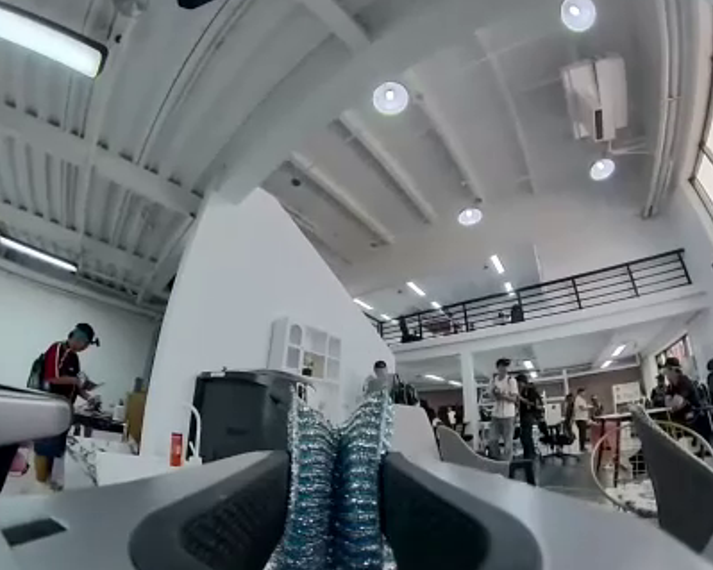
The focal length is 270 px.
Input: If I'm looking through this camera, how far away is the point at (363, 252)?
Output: The camera is separated from the point at (363, 252) by 26.5 ft.
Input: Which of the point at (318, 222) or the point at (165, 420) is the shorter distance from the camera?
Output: For the point at (318, 222) versus the point at (165, 420), closer to the camera is the point at (165, 420).
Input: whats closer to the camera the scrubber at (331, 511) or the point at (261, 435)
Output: Out of the scrubber at (331, 511) and the point at (261, 435), closest to the camera is the scrubber at (331, 511).
